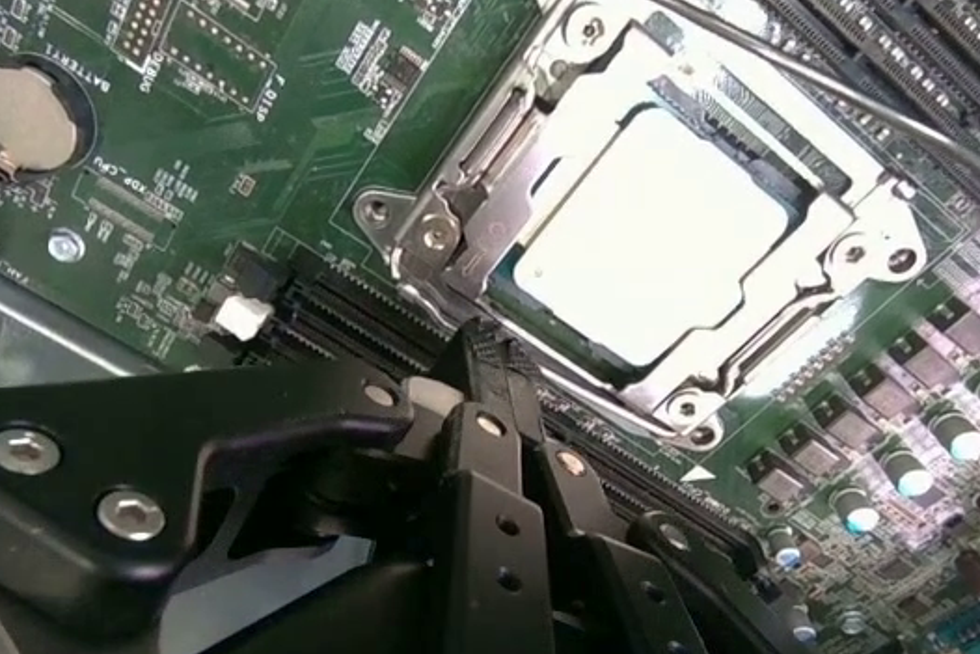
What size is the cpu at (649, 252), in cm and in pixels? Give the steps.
True size ≈ 4.3 cm
Endpoints: (586, 334), (724, 155)
Apparent size = √((724 − 586)² + (334 − 155)²) = 226 px
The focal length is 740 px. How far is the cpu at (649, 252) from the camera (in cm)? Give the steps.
Depth = focal length × true size / apparent size = 740 × 4.3 / 226 = 14.1 cm
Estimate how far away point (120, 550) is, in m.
0.066
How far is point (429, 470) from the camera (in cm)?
11.3
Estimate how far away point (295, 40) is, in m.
0.136
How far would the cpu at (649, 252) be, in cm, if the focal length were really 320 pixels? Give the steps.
Depth = focal length × true size / apparent size = 320 × 4.3 / 226 = 6.1 cm
